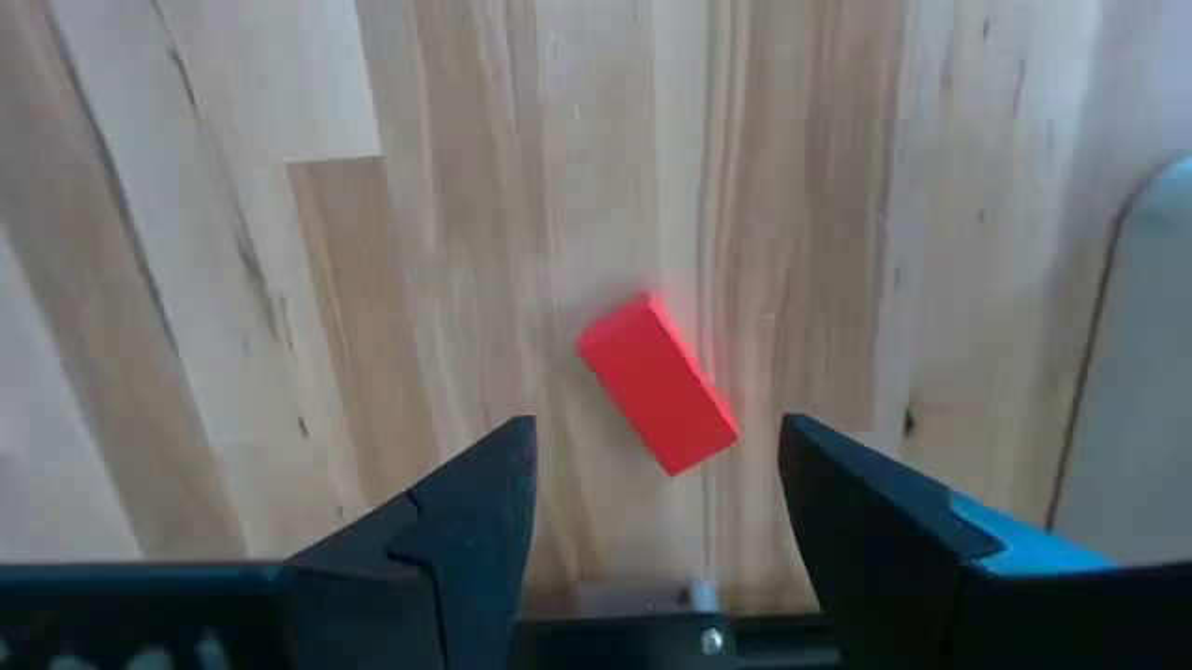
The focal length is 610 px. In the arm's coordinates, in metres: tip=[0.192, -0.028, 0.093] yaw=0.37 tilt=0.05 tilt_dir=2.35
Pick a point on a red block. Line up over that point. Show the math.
Red block: at (636, 354)
Where the gripper would land: (645, 294)
Error right in the image ≈ -0.003 m
Error up in the image ≈ -0.020 m
Image right, in the arm's axes = (cos(yaw), sin(yaw)) = (cos(0.37), sin(0.37)) = (0.932, 0.362)
Image up, in the arm's axes = (-sin(yaw), cos(yaw)) = (-0.362, 0.932)
Move = error right × image right + error up × image up = -0.003 × (0.932, 0.362) + (-0.020) × (-0.362, 0.932) = (0.004, -0.020) m
New position = tip + move = (0.192, -0.028) + (0.004, -0.020) = (0.196, -0.048) m
Distance to move = √(0.004² + (-0.020)²) = 0.02040 m
Already lined up (within 0.02 m)? 0.02040 ≥ 0.02, so no
